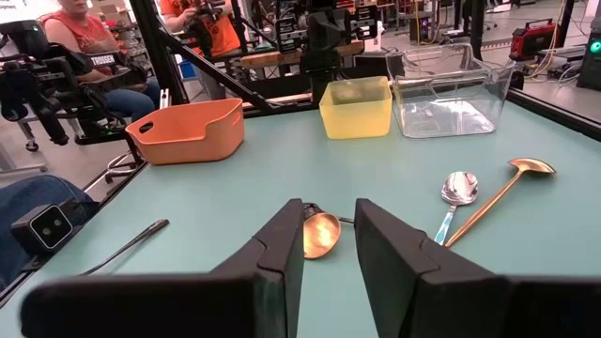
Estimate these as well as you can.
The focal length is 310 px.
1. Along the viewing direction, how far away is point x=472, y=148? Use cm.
44.9cm, roughly.
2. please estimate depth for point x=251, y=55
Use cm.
About 209.0cm from the camera.
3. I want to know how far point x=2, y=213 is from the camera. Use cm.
Point x=2, y=213 sits about 38.1cm away.
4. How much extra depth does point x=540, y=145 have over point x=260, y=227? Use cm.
Roughly 6.7cm farther from the camera.
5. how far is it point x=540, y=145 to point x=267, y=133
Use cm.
About 47.1cm.
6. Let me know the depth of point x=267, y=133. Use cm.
Looks like 65.1cm.
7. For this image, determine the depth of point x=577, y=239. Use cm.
Roughly 27.0cm from the viewpoint.
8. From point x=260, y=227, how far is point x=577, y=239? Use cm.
I'd say 31.0cm.
